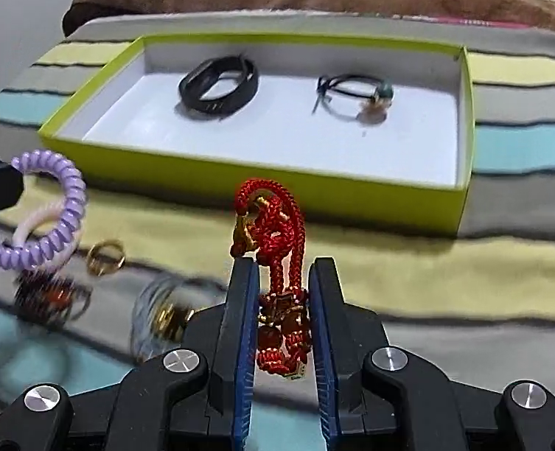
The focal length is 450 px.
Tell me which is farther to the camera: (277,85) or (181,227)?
(277,85)

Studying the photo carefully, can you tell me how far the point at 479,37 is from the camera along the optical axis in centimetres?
35.4

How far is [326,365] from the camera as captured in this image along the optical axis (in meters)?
0.084

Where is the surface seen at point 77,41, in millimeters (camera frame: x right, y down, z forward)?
(-236, -208, 461)

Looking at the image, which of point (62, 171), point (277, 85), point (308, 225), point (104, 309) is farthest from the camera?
point (277, 85)

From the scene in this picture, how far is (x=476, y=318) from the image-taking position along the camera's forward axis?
7.51 inches

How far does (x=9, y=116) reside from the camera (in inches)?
14.57

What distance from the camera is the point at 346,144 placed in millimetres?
280

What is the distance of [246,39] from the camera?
0.343 meters

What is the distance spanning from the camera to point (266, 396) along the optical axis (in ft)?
0.599

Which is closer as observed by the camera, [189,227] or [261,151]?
[189,227]

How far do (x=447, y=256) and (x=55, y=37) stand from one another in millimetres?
1636

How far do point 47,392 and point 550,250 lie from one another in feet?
0.740

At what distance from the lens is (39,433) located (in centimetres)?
6.1

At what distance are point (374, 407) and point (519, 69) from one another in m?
0.338

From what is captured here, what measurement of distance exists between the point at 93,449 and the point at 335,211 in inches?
7.36

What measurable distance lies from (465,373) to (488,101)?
8.17 inches

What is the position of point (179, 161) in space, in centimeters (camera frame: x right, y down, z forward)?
(-5.5, -3.5, 24.7)

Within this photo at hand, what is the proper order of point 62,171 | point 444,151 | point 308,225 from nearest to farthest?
point 62,171, point 308,225, point 444,151

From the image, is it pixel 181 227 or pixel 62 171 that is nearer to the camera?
pixel 62 171

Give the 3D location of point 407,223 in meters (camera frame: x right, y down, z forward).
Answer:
(0.067, 0.000, 0.228)

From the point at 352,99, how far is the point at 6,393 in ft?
0.939

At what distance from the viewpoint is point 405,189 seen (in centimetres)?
21.0
